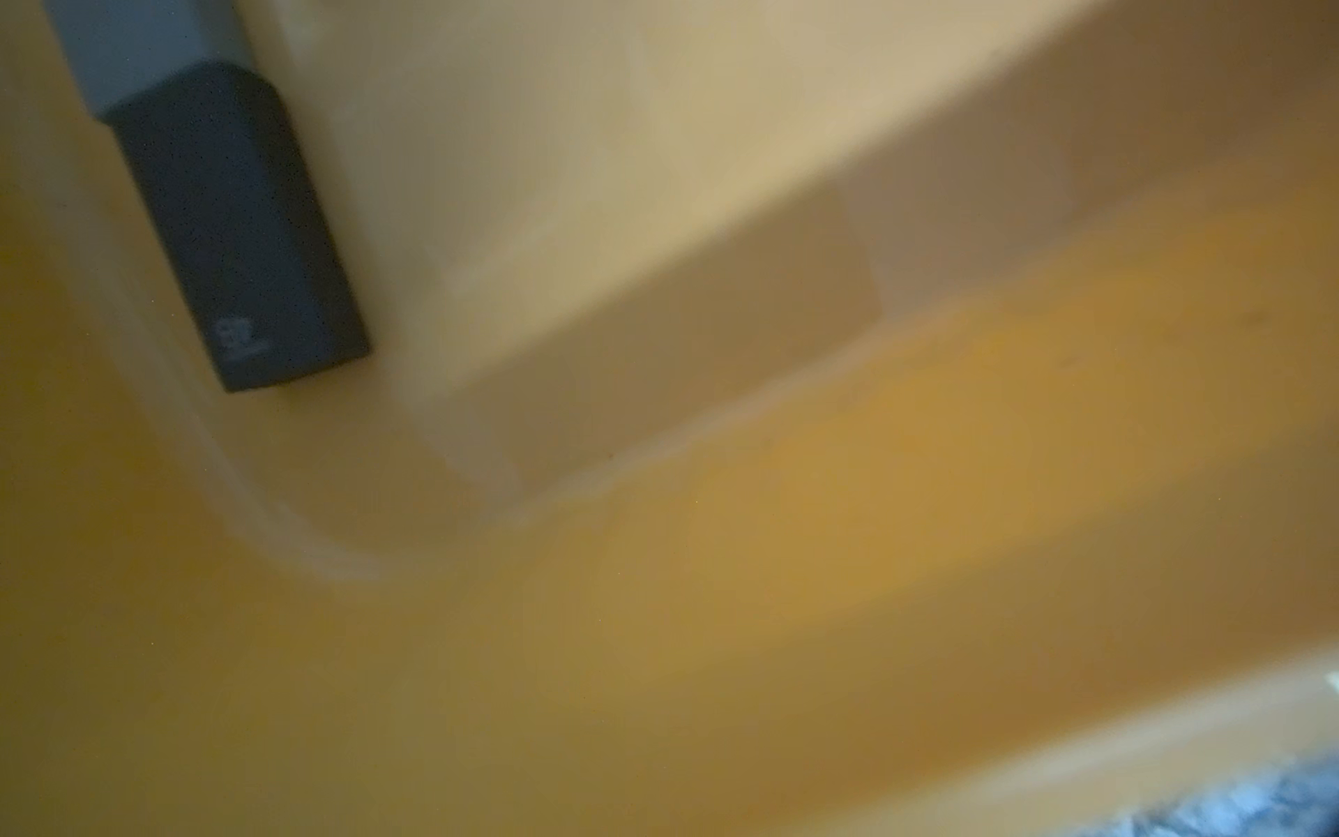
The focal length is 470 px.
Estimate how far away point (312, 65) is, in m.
0.076
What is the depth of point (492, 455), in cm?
8.7
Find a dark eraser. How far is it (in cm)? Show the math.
Location: (240, 240)
Edges: (146, 206), (293, 135)
Size in the image = √((293 − 146)² + (206 − 135)²) = 163 px
Actual size ≈ 2.5 cm
Distance from the camera = focal length × actual size / size in the image = 470 × 2.5 / 163 = 7.2 cm
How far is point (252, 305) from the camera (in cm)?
7.7
